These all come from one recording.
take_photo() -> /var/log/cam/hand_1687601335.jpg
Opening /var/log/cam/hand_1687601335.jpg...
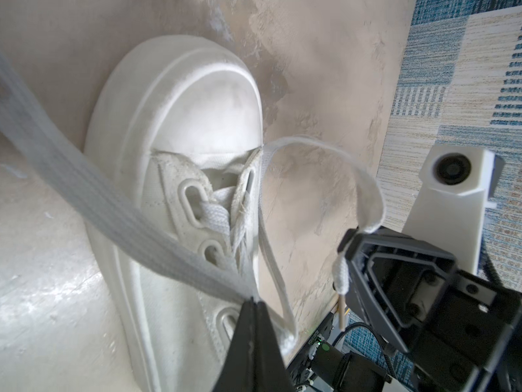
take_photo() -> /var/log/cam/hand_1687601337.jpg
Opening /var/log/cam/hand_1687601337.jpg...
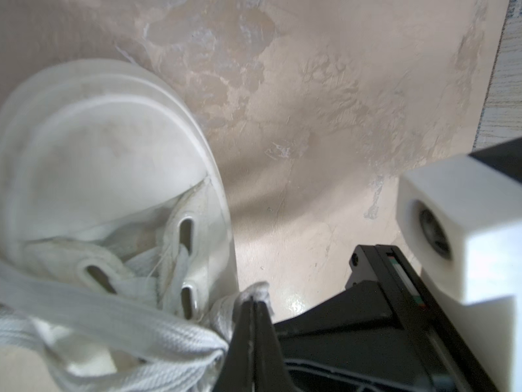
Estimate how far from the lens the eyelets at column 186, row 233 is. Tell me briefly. Looks like 0.098 m.
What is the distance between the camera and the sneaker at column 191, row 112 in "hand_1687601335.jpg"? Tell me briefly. 0.096 m from the camera.
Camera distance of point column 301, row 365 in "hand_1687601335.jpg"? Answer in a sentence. The camera is 0.453 m from point column 301, row 365 in "hand_1687601335.jpg".
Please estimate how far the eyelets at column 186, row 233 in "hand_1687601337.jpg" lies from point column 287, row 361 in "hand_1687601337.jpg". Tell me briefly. ~0.072 m
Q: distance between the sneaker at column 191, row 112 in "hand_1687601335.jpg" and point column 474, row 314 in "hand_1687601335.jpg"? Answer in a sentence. The distance is about 0.192 m.
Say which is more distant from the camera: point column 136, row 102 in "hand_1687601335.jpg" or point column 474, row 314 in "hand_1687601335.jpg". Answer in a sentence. It's point column 474, row 314 in "hand_1687601335.jpg".
